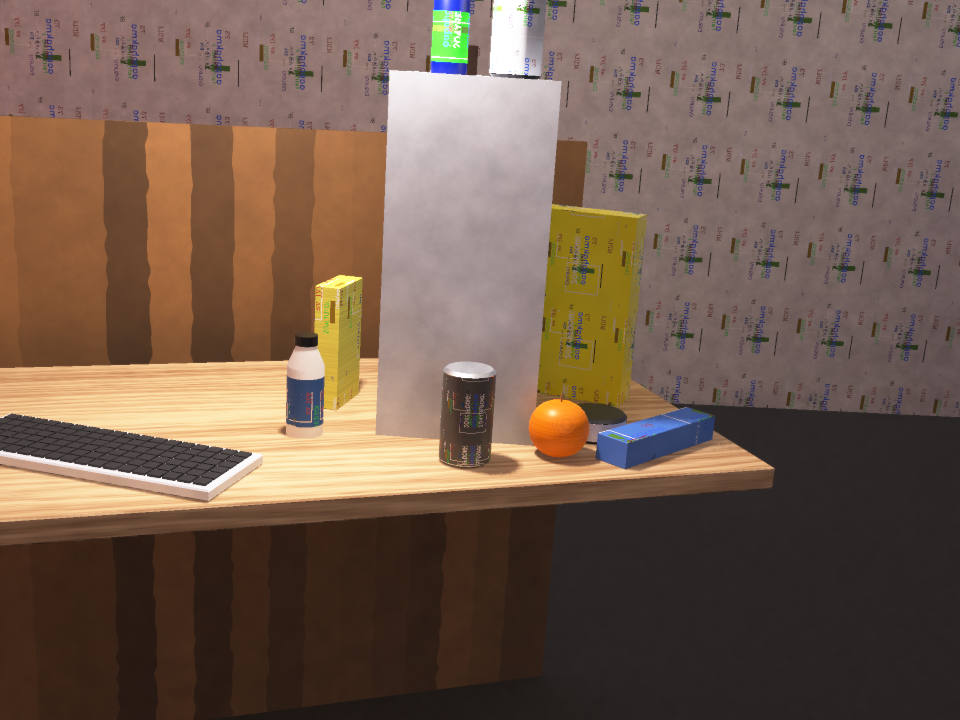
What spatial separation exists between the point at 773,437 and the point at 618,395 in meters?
2.41

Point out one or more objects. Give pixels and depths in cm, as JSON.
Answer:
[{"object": "keyboard", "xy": [122, 457], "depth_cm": 125.6}]

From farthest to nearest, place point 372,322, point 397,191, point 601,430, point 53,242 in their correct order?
point 372,322, point 53,242, point 601,430, point 397,191

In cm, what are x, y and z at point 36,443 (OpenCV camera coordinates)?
(-52.8, 9.9, 128.3)

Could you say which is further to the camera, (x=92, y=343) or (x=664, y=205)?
(x=664, y=205)

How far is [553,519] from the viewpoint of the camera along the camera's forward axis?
2.14 meters

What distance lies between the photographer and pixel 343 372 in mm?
1540

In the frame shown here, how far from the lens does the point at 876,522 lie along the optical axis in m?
3.16

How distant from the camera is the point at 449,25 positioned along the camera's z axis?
4.468 feet

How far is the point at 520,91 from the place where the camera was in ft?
4.33

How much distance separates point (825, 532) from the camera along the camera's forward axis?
10.041ft

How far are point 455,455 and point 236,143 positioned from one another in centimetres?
73.4

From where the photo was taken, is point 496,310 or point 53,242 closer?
point 496,310

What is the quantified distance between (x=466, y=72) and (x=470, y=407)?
43.8 cm

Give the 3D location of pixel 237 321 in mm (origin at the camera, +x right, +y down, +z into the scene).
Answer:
(-413, -66, 1836)

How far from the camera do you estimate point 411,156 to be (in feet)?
4.41

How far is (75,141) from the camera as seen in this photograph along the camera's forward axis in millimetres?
1680

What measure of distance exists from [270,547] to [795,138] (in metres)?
2.78
